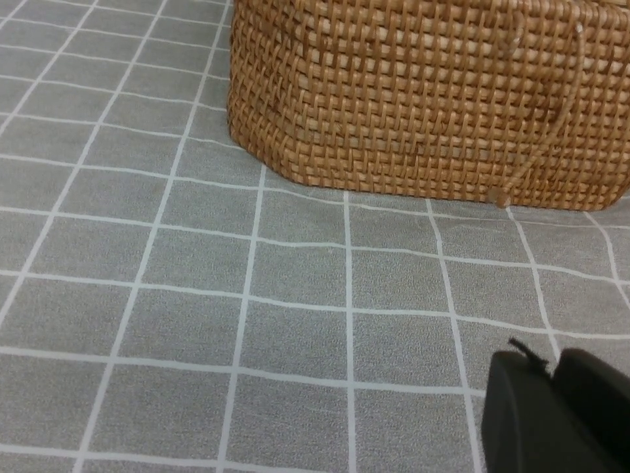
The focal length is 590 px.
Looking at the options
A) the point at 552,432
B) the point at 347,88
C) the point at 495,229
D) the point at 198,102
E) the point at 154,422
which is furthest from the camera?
the point at 198,102

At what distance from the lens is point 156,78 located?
391 millimetres

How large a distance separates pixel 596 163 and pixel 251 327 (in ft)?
0.690

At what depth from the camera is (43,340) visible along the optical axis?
0.235 m

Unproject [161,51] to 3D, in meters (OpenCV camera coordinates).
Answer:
(-0.107, -0.130, 0.418)

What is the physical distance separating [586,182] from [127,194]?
251mm

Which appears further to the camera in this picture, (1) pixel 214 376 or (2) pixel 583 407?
(1) pixel 214 376

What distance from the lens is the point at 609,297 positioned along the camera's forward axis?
0.303 meters

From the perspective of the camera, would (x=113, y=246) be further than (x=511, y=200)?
No

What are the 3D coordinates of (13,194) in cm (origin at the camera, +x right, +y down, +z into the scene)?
(-14.9, -2.1, 29.3)

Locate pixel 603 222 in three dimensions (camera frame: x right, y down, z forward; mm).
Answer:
(168, -8, 347)

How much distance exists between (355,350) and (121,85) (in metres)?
0.238

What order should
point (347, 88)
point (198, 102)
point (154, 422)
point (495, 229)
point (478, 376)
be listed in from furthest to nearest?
1. point (198, 102)
2. point (495, 229)
3. point (347, 88)
4. point (478, 376)
5. point (154, 422)

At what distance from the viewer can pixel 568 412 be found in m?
0.091

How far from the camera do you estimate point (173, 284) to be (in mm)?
267

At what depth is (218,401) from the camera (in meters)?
0.227

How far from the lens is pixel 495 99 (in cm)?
29.8

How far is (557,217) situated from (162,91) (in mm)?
254

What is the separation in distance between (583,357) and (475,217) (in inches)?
9.00

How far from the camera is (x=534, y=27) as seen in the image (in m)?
0.277

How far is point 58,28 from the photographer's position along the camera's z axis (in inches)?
16.54

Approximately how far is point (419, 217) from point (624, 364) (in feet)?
0.399
